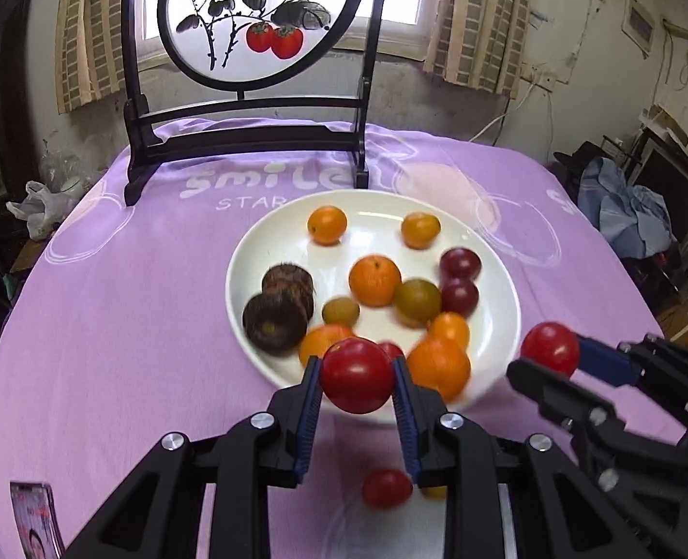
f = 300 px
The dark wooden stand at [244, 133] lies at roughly 38.4 centimeters from the camera.
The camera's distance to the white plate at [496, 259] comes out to 27.5 centimeters.
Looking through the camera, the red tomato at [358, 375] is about 10.2 centimeters away.
